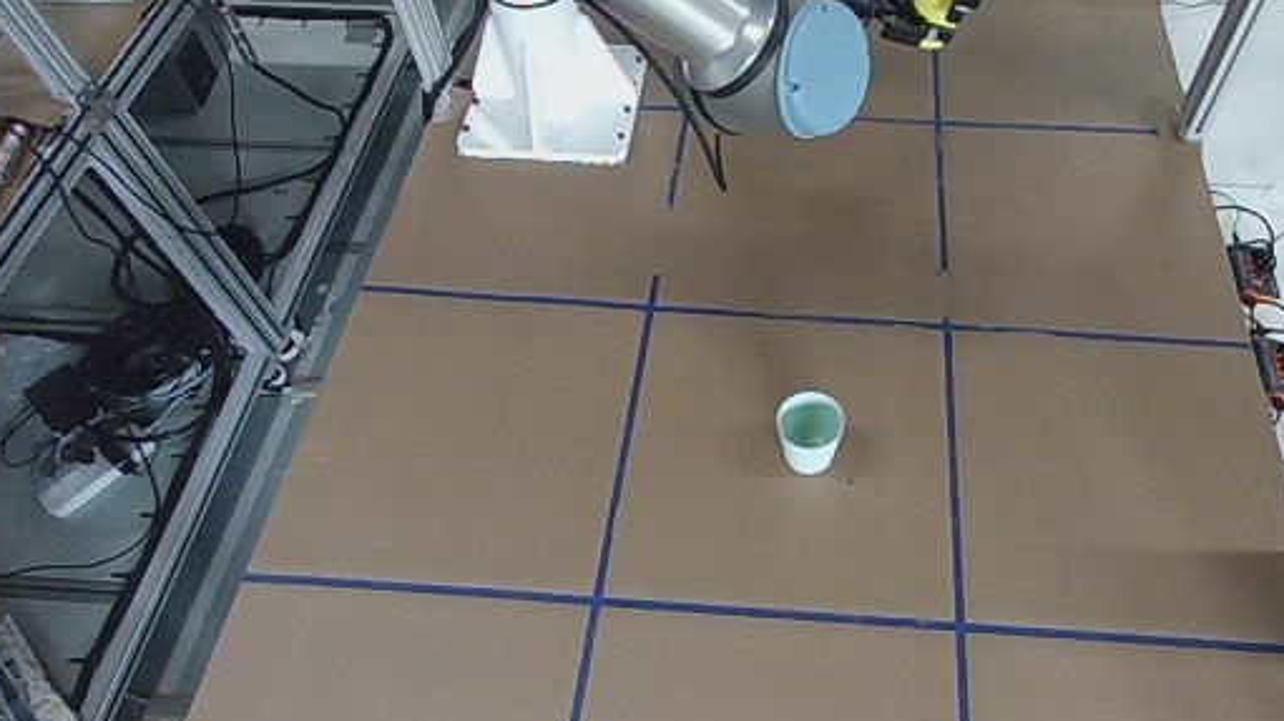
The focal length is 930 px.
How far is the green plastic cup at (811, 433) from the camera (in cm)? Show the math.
Edges: (811, 390), (811, 476)
Actual size ≈ 10.2 cm
Size in the image = 476 - 390 = 86 px
Depth = focal length × actual size / size in the image = 930 × 10.2 / 86 = 110.3 cm
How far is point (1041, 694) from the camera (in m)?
0.97
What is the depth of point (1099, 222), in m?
1.34
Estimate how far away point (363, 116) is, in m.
2.53
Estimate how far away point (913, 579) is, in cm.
103.7
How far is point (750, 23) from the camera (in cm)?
76.8
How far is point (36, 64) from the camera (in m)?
1.47
